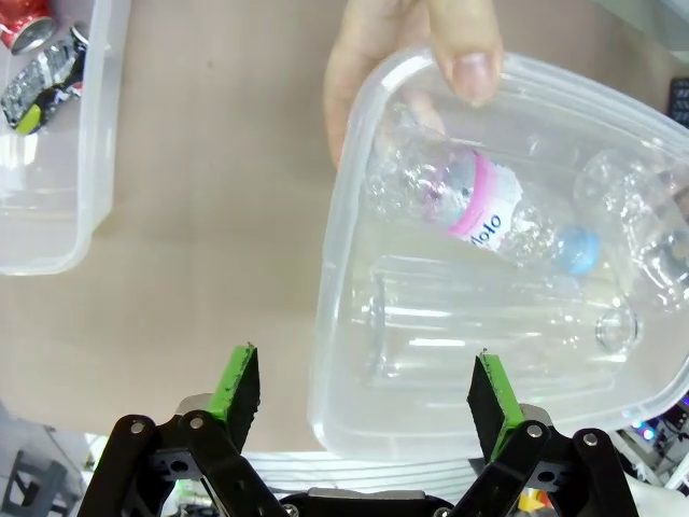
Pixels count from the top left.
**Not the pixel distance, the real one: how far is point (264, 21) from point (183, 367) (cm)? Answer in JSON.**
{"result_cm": 35}

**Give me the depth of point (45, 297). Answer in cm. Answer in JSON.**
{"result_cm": 33}

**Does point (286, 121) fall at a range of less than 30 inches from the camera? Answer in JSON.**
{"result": true}

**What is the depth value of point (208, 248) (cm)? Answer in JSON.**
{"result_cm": 35}

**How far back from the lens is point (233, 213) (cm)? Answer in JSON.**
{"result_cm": 34}

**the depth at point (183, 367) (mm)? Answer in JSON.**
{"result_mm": 383}

